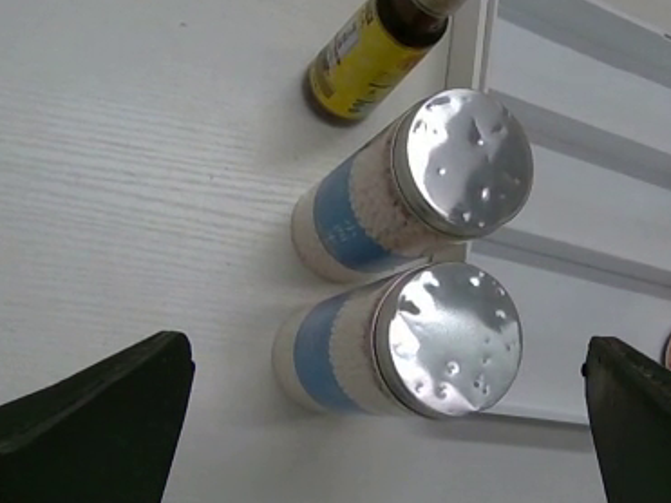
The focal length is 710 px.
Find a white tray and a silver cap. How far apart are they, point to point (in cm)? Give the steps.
White tray: at (650, 228), depth ≈ 50.0 cm
Silver cap: at (449, 341), depth ≈ 25.6 cm
Offset in the image plane ≈ 16.5 cm
Depth offset = 50.0 − 25.6 = 24.4 cm
Total distance = √(offset in the image plane² + depth offset²) = √(16.5² + 24.4²) = 29.5 cm
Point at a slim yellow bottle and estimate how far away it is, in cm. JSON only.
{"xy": [400, 20], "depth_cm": 31.5}
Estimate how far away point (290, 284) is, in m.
0.388
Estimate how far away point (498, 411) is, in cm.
41.5
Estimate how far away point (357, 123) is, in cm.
42.0
